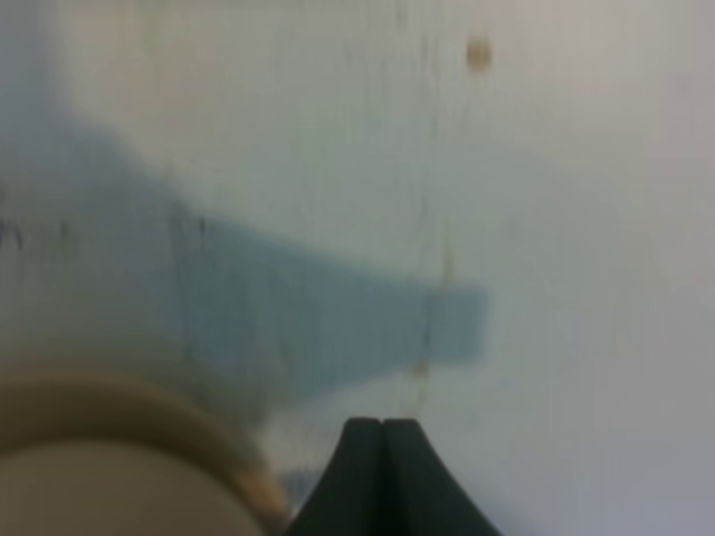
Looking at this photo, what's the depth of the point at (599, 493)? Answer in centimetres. 18.7 centimetres
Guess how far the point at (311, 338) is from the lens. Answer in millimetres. 159 millimetres
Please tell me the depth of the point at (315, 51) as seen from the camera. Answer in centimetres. 13.3 centimetres
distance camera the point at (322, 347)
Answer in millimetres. 160 millimetres
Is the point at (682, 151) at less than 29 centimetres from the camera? yep
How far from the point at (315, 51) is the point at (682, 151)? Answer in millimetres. 81 millimetres
